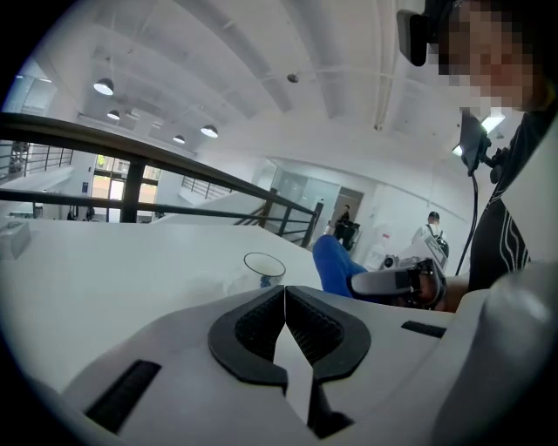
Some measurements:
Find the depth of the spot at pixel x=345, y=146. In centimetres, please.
282.1
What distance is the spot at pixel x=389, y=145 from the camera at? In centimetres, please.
237.9
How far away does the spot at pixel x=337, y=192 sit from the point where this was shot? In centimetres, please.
460.8
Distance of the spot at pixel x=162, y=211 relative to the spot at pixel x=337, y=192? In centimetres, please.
498.6
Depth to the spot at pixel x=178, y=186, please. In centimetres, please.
503.5
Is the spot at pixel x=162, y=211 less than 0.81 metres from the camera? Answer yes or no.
Yes
